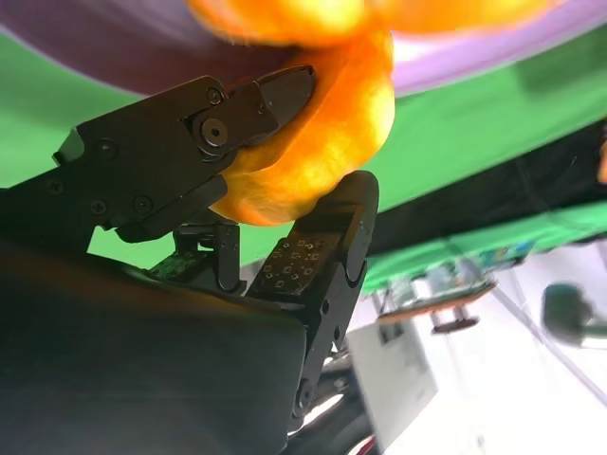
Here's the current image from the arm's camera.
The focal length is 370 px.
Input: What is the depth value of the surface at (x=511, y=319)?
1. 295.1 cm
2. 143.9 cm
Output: 2
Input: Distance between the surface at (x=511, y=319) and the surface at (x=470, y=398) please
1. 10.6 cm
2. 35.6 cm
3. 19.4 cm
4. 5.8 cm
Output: 2
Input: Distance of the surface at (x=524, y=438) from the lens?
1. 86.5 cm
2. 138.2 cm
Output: 2
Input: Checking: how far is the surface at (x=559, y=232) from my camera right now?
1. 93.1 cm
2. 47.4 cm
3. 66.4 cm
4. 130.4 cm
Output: 3
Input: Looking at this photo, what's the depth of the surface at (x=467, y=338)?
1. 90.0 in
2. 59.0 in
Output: 2
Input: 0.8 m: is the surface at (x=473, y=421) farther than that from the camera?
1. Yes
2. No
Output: 1
